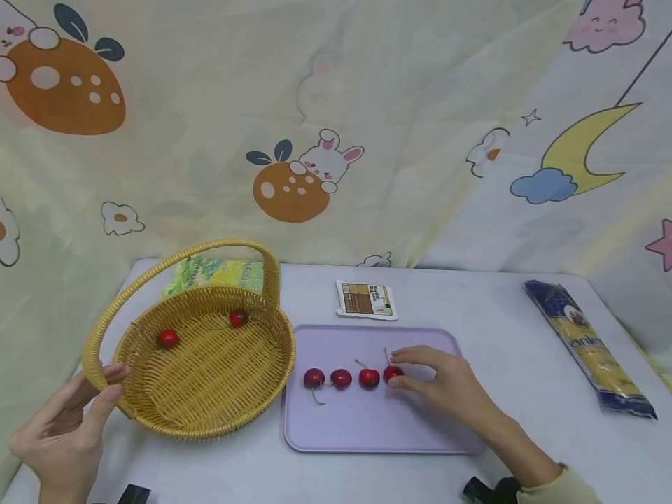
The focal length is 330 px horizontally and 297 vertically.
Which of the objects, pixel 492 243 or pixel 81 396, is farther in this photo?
pixel 492 243

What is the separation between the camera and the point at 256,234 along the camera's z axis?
0.63 m

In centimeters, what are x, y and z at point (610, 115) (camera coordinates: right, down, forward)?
(39.6, -22.1, 50.5)

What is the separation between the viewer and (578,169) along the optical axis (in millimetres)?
565

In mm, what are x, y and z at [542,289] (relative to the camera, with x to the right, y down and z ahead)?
(420, 85, 703)

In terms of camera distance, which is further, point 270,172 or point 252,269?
point 252,269

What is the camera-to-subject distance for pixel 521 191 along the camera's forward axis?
0.60 meters

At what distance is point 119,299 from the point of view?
0.944 ft

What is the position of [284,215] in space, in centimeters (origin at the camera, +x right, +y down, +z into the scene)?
(-9.4, -7.3, 58.6)

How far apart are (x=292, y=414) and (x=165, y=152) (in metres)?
0.47

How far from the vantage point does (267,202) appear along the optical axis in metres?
0.57

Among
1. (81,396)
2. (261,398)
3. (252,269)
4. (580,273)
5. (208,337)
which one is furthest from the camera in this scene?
(580,273)

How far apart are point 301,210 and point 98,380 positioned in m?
0.39

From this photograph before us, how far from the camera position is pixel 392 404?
0.51 meters

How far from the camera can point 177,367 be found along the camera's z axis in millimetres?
507

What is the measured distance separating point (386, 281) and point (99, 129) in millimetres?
575

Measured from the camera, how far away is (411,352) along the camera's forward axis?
48.9 centimetres

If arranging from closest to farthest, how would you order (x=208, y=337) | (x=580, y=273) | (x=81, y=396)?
(x=81, y=396), (x=208, y=337), (x=580, y=273)

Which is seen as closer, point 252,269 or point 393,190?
point 393,190

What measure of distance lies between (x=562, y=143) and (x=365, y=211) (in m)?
0.32

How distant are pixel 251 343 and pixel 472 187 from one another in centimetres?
48.9

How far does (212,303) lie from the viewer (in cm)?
56.7

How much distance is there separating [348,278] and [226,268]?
0.836 feet
